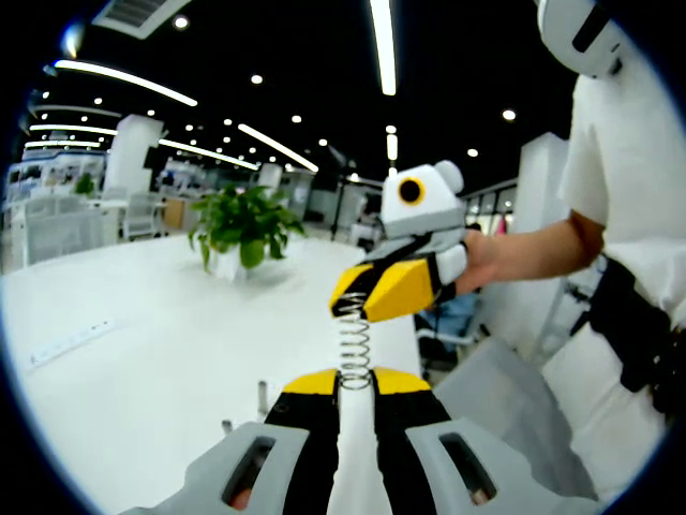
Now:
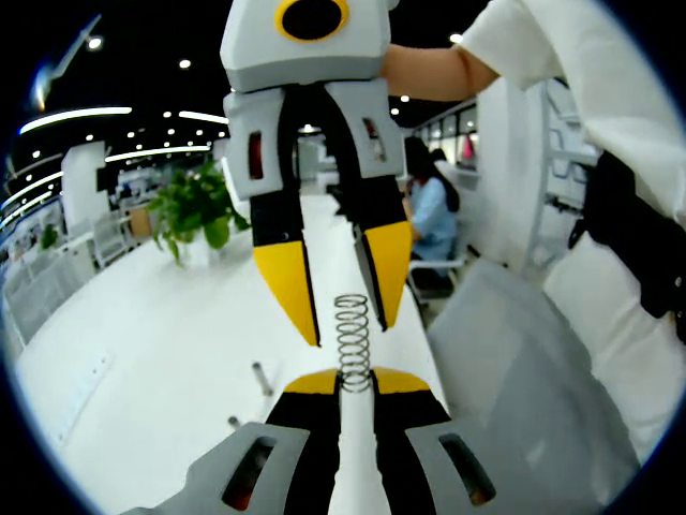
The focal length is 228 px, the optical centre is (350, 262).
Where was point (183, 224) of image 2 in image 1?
[222, 235]
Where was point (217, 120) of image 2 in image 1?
[272, 144]
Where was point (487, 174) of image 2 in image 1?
hidden
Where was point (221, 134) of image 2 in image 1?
[272, 159]
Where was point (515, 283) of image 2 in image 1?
[516, 364]
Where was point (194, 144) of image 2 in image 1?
[244, 159]
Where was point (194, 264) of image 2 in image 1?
[220, 274]
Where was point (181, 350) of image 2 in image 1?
[189, 347]
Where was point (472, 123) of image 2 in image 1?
[509, 204]
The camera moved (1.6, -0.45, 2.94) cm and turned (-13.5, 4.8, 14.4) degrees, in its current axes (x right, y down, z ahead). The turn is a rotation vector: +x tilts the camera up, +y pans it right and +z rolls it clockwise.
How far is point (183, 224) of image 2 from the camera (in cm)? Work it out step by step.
In image 1: (222, 235)
Lens distortion: too large to triangulate
Depth by eye ≈ 47.2 cm
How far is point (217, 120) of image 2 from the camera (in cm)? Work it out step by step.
In image 1: (272, 144)
Lens distortion: too large to triangulate
Depth by eye ≈ 406.2 cm
